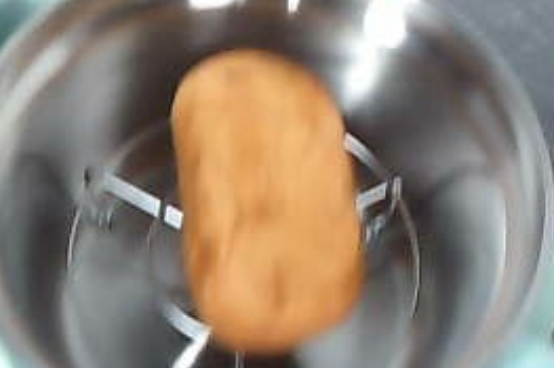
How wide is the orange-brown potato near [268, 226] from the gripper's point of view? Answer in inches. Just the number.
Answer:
2
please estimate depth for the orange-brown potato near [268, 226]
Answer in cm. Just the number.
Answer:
24
